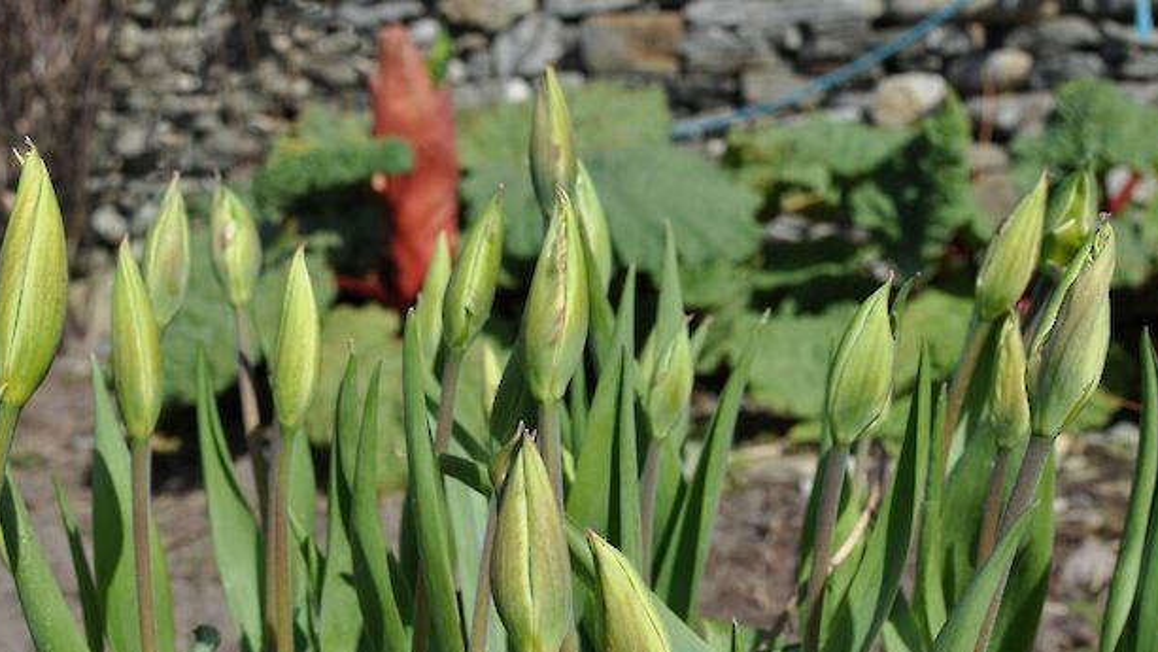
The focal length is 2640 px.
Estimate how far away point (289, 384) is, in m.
0.701
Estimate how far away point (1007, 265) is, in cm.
72.6
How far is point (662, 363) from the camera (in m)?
0.714
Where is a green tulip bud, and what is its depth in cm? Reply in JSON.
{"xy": [29, 288], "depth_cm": 60.1}
